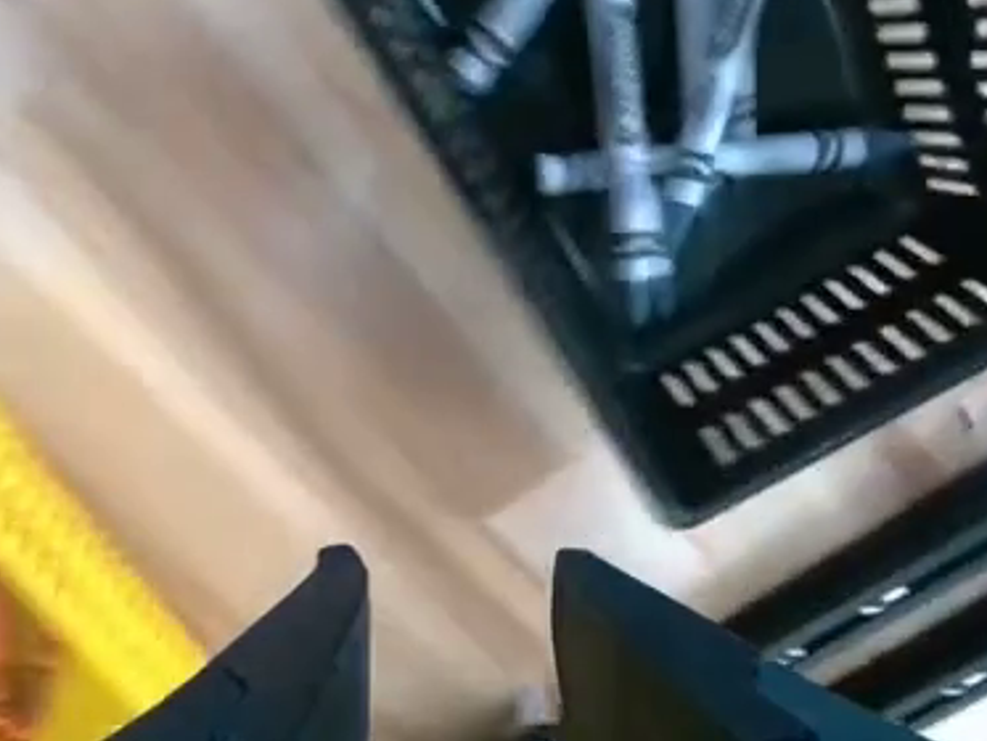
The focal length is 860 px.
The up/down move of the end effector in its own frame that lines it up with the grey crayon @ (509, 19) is 7.5 centimeters up.
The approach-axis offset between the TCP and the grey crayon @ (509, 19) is 10.4 centimeters.
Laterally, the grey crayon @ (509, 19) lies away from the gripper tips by 1.4 centimeters right.
